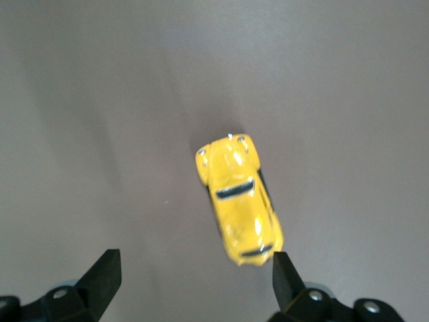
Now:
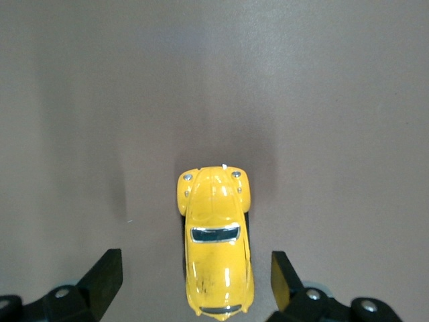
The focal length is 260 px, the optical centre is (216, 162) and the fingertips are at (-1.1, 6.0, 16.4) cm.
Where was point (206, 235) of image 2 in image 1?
[228, 193]
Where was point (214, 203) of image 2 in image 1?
[228, 167]
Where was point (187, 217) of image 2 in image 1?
[210, 184]
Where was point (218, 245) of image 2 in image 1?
[239, 198]
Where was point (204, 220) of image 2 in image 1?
[224, 182]
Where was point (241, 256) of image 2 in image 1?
[261, 203]
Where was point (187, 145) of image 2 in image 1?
[196, 127]
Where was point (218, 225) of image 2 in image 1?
[236, 182]
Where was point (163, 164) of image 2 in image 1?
[180, 148]
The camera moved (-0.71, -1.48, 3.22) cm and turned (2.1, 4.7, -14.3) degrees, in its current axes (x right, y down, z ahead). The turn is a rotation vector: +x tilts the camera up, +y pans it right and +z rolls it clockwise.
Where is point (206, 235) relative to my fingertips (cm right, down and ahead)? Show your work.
In image 1: (228, 193)
Lens distortion: small
With the camera's turn undone = (228, 193) rotated by (-2.1, -4.7, 14.3) degrees = (198, 202)
Shift in y = 202 - 235 = -33 px
Pixels from centre = 202 - 162 = 40 px
Depth = (focal length * move down - pixels from centre * move ahead) / shift = (260 * (-1.48) - 40 * 3.22) / (-33) = (-384.8 - 128.8) / (-33) = -513.6 / (-33) = 15.6 cm
Right of the camera = (x - centre x) * depth / focal length = (206 - 216) * 15.6 / 260 = -0.6 cm
Down from the camera = (y - centre y) * depth / focal length = (235 - 162) * 15.6 / 260 = 4.4 cm
Offset = (right, down, depth) - fingertips = (-0.6, 4.4, 15.6) - (-1.1, 6.0, 16.4) = (0.5, -1.6, -0.8) cm
Is that point where the fingertips would close? maybe
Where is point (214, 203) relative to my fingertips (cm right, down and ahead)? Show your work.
In image 1: (228, 167)
Lens distortion: small
With the camera's turn undone = (228, 167) rotated by (-2.1, -4.7, 14.3) degrees = (204, 177)
Shift in y = 177 - 203 = -26 px
Pixels from centre = 177 - 162 = 15 px
Depth = (focal length * move down - pixels from centre * move ahead) / shift = (260 * (-1.48) - 15 * 3.22) / (-26) = (-384.8 - 48.3) / (-26) = -433.1 / (-26) = 16.7 cm
Right of the camera = (x - centre x) * depth / focal length = (214 - 216) * 16.7 / 260 = -0.1 cm
Down from the camera = (y - centre y) * depth / focal length = (203 - 162) * 16.7 / 260 = 2.6 cm
Offset = (right, down, depth) - fingertips = (-0.1, 2.6, 16.7) - (-1.1, 6.0, 16.4) = (1.0, -3.4, 0.3) cm
Is that point where the fingertips would close? no
